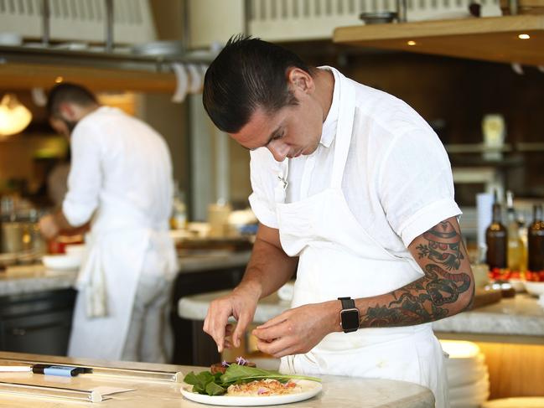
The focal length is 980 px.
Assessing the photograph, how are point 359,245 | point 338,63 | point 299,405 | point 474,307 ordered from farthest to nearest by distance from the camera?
point 338,63 → point 474,307 → point 359,245 → point 299,405

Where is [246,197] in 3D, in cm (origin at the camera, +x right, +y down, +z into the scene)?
(-24, -6, 944)

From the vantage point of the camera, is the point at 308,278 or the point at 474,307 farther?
the point at 474,307

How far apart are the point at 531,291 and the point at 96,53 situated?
2870 mm

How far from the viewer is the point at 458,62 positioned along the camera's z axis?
887 centimetres

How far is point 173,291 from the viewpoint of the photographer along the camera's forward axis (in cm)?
557

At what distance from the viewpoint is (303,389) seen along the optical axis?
2143mm

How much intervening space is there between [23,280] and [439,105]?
5.19 m

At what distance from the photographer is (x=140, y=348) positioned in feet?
16.9

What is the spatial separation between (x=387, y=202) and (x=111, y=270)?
9.56ft

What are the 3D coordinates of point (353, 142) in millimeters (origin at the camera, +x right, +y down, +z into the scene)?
(200, -151, 2410)

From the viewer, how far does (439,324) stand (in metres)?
3.38

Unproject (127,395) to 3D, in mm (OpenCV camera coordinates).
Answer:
(-324, 430, 2199)

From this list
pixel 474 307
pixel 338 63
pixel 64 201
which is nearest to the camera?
pixel 474 307

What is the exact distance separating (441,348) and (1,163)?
9523mm

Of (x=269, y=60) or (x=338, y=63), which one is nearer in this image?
(x=269, y=60)

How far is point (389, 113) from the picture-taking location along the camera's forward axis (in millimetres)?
2361

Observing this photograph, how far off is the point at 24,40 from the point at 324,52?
10.8 feet

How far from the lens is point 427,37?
3.42m

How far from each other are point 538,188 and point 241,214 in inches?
108

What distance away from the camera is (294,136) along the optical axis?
233 centimetres

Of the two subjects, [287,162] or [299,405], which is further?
[287,162]

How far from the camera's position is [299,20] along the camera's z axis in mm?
7250
